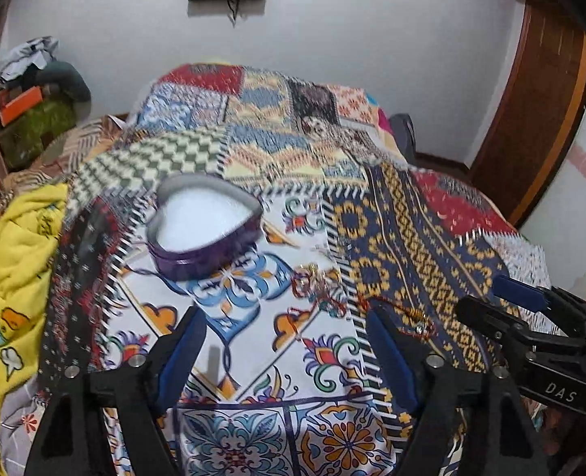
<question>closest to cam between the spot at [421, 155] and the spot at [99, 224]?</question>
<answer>The spot at [99, 224]</answer>
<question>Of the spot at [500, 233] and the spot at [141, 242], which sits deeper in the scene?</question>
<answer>The spot at [500, 233]</answer>
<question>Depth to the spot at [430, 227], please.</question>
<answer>About 275 millimetres</answer>
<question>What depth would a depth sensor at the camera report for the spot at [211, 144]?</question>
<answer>About 284 millimetres</answer>
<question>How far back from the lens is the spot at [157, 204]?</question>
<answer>About 189 millimetres</answer>
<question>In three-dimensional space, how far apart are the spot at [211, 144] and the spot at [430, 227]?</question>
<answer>About 289 millimetres</answer>
